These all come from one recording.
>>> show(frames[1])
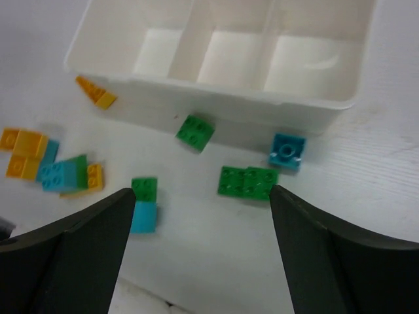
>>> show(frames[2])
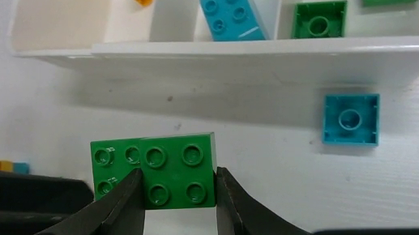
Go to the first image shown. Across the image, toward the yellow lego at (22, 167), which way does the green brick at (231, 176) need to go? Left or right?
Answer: left
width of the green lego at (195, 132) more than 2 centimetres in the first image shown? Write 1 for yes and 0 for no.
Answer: 1
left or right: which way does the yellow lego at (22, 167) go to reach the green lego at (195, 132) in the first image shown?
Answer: right
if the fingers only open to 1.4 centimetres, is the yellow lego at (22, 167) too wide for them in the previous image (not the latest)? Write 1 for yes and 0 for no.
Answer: 1
